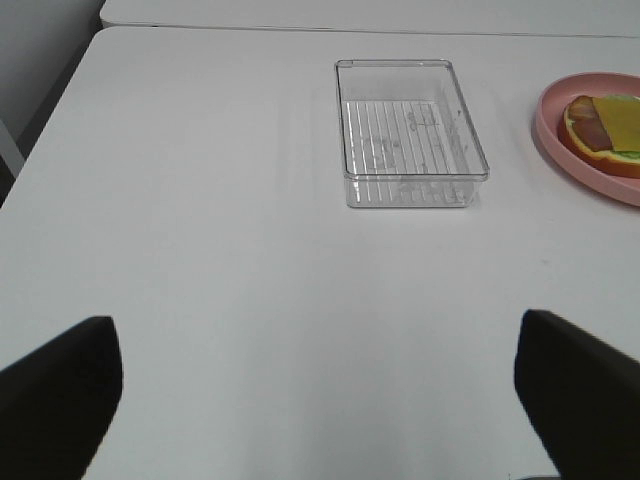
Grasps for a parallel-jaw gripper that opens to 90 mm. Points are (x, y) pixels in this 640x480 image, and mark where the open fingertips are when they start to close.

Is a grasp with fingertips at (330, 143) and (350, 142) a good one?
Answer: Yes

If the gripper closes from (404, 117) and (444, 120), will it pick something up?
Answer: No

